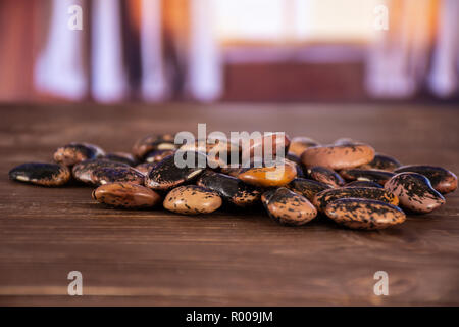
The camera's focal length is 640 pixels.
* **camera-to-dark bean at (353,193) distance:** 17.3cm
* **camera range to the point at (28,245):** 15.2cm
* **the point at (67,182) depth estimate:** 20.6cm
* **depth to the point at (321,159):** 20.3cm
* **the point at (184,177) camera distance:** 18.4cm
